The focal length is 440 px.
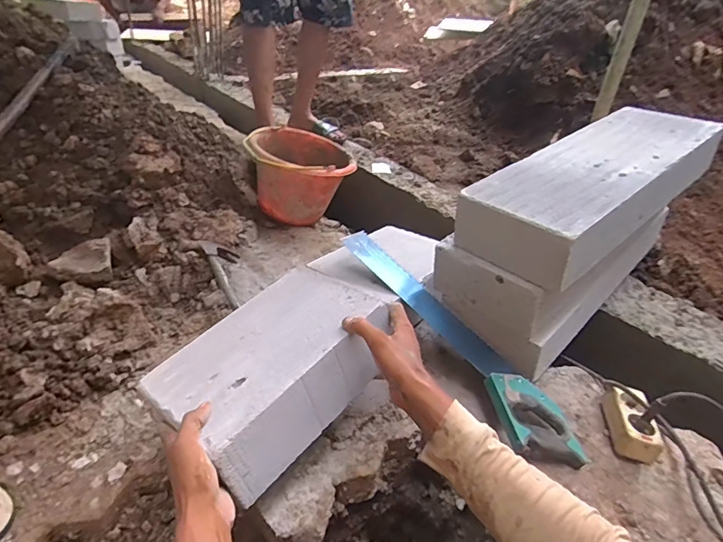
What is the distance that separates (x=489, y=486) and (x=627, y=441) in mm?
317

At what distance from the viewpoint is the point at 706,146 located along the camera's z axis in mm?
842

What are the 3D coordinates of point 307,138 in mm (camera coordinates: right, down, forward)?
(-157, -388, 1294)

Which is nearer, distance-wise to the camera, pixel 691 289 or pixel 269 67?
pixel 691 289

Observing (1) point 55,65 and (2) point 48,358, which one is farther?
(1) point 55,65

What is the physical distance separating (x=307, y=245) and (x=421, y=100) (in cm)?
143.5

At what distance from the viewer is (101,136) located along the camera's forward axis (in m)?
1.033

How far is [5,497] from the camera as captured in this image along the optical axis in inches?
20.75

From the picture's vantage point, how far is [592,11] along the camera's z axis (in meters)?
1.768

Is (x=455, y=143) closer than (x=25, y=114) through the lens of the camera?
No

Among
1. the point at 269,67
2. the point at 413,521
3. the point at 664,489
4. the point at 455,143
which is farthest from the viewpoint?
the point at 455,143

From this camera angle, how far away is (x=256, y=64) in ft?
4.527

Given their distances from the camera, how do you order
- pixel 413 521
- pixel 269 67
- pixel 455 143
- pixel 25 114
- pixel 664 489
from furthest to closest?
pixel 455 143 → pixel 269 67 → pixel 25 114 → pixel 413 521 → pixel 664 489

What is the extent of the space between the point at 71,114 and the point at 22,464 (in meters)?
0.792

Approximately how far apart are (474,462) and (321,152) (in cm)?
100.5

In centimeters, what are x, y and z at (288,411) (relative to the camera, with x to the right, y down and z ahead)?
(-8.4, 16.1, 50.7)

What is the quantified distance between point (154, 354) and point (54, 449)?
0.197 m

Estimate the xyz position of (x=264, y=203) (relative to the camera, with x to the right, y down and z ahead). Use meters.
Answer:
(-0.265, -0.185, 1.209)

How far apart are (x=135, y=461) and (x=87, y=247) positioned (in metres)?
0.510

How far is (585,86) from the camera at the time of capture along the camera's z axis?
165.0 centimetres

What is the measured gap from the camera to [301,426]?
1.739ft

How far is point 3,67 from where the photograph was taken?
1.080m

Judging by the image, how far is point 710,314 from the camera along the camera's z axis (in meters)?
0.917
